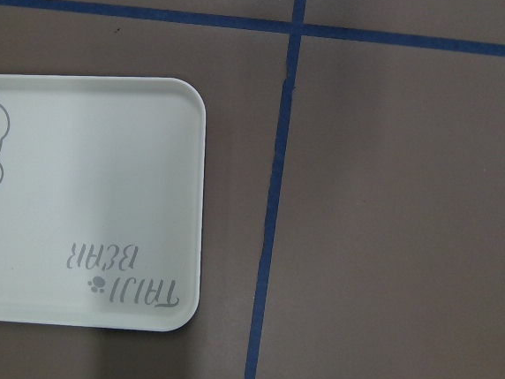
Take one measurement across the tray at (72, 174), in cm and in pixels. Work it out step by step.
Actual span ~ 22.3 cm
Edges: (67, 324), (73, 77)
Span in the image = sqrt((73 - 67)**2 + (324 - 77)**2) = 247 px
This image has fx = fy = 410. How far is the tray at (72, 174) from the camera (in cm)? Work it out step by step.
Depth = focal length * actual span / span in the image = 410 * 22.3 / 247 = 37.0 cm
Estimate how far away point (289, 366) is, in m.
0.365
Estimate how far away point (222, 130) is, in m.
0.363
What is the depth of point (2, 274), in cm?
37.6
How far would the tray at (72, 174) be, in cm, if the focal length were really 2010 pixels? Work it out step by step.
Depth = focal length * actual span / span in the image = 2010 * 22.3 / 247 = 181.5 cm
